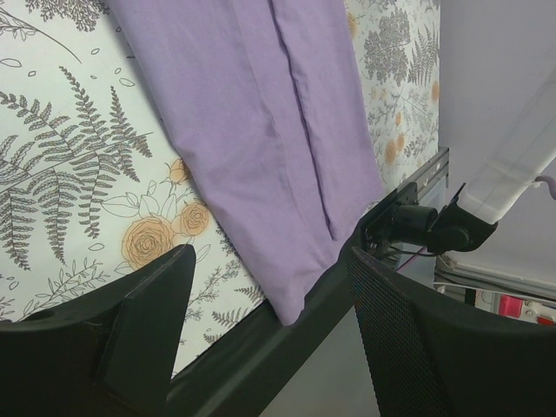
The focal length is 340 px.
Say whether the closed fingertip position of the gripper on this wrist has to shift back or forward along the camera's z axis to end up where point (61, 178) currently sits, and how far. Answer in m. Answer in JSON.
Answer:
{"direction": "forward", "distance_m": 0.044}

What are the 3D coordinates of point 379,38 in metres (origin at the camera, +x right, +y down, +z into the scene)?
(0.143, -0.229, 0.446)

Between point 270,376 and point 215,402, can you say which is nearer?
point 215,402

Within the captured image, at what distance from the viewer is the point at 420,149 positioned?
0.62 meters

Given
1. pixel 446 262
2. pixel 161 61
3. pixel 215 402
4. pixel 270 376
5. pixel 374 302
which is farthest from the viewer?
pixel 446 262

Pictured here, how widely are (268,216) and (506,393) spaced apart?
27.8 cm

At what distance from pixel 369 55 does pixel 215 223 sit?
1.024 feet

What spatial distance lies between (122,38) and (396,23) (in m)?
0.42

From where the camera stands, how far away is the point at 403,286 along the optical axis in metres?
0.10

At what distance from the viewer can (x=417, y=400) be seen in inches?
3.04

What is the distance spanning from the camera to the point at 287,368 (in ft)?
1.29

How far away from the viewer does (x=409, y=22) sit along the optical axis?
51.1 centimetres

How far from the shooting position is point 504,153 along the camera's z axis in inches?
15.22

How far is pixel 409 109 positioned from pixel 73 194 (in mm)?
520

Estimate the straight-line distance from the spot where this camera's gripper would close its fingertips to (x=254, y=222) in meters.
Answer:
0.17

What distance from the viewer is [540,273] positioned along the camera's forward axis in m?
0.72

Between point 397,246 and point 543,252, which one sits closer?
point 397,246

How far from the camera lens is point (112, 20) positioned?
0.20 meters

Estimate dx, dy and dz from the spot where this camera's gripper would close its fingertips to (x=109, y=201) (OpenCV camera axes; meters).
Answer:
(-0.101, -0.025, 0.066)

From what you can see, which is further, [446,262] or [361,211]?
[446,262]

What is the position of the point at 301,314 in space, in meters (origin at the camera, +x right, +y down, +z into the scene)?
(0.036, 0.119, 0.396)

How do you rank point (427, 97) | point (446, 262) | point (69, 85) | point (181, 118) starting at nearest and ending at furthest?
point (69, 85), point (181, 118), point (427, 97), point (446, 262)

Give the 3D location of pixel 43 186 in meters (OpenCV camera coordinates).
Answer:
(-0.126, -0.014, 0.187)

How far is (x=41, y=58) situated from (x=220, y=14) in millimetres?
131

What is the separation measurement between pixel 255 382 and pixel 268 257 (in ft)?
0.46

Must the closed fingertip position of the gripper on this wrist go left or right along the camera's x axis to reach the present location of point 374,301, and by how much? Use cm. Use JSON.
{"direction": "right", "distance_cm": 3.4}

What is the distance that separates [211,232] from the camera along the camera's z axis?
0.28 meters
